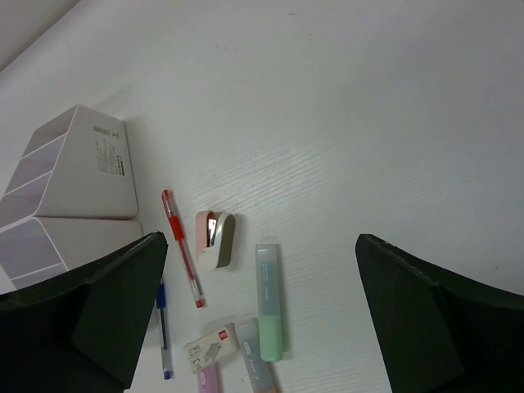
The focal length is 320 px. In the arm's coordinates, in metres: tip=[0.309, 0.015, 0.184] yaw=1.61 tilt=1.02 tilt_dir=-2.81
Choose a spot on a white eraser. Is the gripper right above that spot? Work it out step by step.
White eraser: at (217, 344)
Spot straight below the gripper: (341, 232)
Offset right in the image ≈ -0.129 m
Offset up in the image ≈ -0.118 m
Image right, in the arm's axes = (cos(yaw), sin(yaw)) = (cos(1.61), sin(1.61)) = (-0.039, 0.999)
Image up, in the arm's axes = (-sin(yaw), cos(yaw)) = (-0.999, -0.039)
Move = offset right * image right + offset up * image up = -0.129 * (-0.039, 0.999) + (-0.118) * (-0.999, -0.039) = (0.123, -0.124) m
Goal = tip + move = (0.309, 0.015) + (0.123, -0.124) = (0.432, -0.109) m
Distance to move = sqrt(0.123^2 + (-0.124)^2) = 0.175 m
Lined up (within 0.02 m)? 0.175 >= 0.02, so no
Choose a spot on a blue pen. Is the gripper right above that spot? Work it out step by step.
Blue pen: at (169, 368)
Spot straight below the gripper: (341, 232)
Offset right in the image ≈ -0.210 m
Offset up in the image ≈ -0.165 m
Image right, in the arm's axes = (cos(yaw), sin(yaw)) = (cos(1.61), sin(1.61)) = (-0.039, 0.999)
Image up, in the arm's axes = (-sin(yaw), cos(yaw)) = (-0.999, -0.039)
Move = offset right * image right + offset up * image up = -0.210 * (-0.039, 0.999) + (-0.165) * (-0.999, -0.039) = (0.173, -0.203) m
Goal = tip + move = (0.309, 0.015) + (0.173, -0.203) = (0.482, -0.188) m
Distance to move = sqrt(0.173^2 + (-0.203)^2) = 0.267 m
Lined up (within 0.02 m)? 0.267 >= 0.02, so no
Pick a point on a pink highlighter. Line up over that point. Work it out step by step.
Pink highlighter: at (208, 376)
Spot straight below the gripper: (341, 232)
Offset right in the image ≈ -0.151 m
Offset up in the image ≈ -0.161 m
Image right, in the arm's axes = (cos(yaw), sin(yaw)) = (cos(1.61), sin(1.61)) = (-0.039, 0.999)
Image up, in the arm's axes = (-sin(yaw), cos(yaw)) = (-0.999, -0.039)
Move = offset right * image right + offset up * image up = -0.151 * (-0.039, 0.999) + (-0.161) * (-0.999, -0.039) = (0.167, -0.145) m
Goal = tip + move = (0.309, 0.015) + (0.167, -0.145) = (0.476, -0.130) m
Distance to move = sqrt(0.167^2 + (-0.145)^2) = 0.221 m
Lined up to begin with (within 0.02 m)? 0.221 >= 0.02, so no
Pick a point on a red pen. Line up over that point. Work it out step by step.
Red pen: at (168, 200)
Spot straight below the gripper: (341, 232)
Offset right in the image ≈ -0.212 m
Offset up in the image ≈ 0.040 m
Image right, in the arm's axes = (cos(yaw), sin(yaw)) = (cos(1.61), sin(1.61)) = (-0.039, 0.999)
Image up, in the arm's axes = (-sin(yaw), cos(yaw)) = (-0.999, -0.039)
Move = offset right * image right + offset up * image up = -0.212 * (-0.039, 0.999) + 0.040 * (-0.999, -0.039) = (-0.032, -0.213) m
Goal = tip + move = (0.309, 0.015) + (-0.032, -0.213) = (0.277, -0.198) m
Distance to move = sqrt((-0.032)^2 + (-0.213)^2) = 0.215 m
Lined up to begin with (within 0.02 m)? 0.215 >= 0.02, so no
